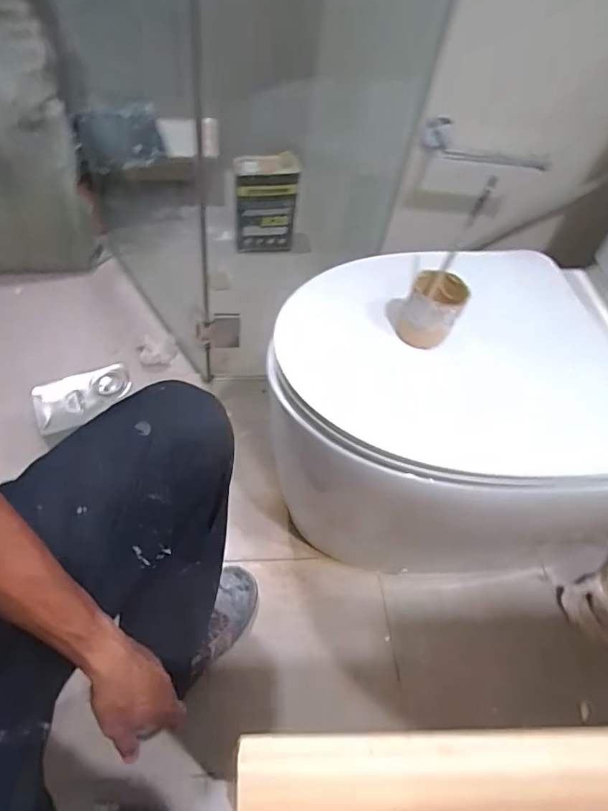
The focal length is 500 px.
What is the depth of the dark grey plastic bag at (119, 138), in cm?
150.2
